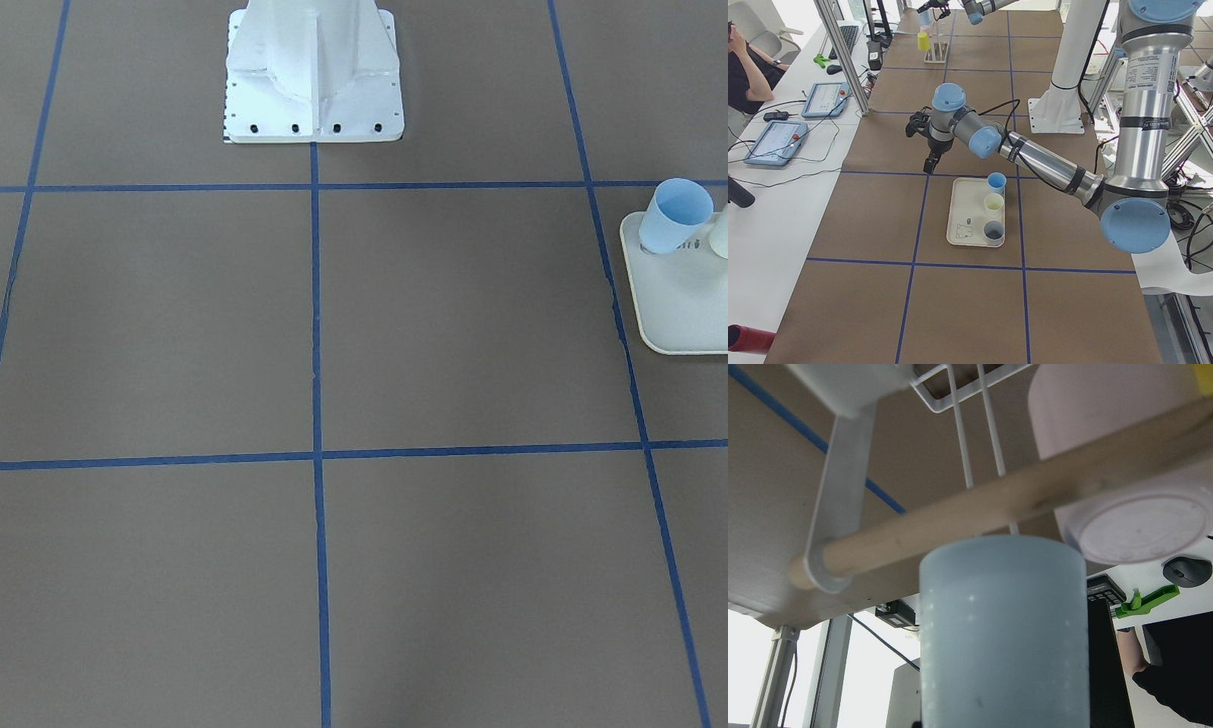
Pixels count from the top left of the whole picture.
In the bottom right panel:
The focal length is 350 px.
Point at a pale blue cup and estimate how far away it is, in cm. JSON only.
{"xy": [1001, 630], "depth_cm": 9.8}
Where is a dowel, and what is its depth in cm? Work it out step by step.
Position in the image: (993, 509)
Edge pixels: (1015, 472), (1032, 517)
Size in the image = √((1032 − 1015)² + (517 − 472)²) = 48 px
Actual size ≈ 1.2 cm
Depth = focal length × actual size / size in the image = 350 × 1.2 / 48 = 8.8 cm
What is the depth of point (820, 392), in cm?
7.8
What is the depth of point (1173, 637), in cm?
111.4
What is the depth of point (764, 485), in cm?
32.6
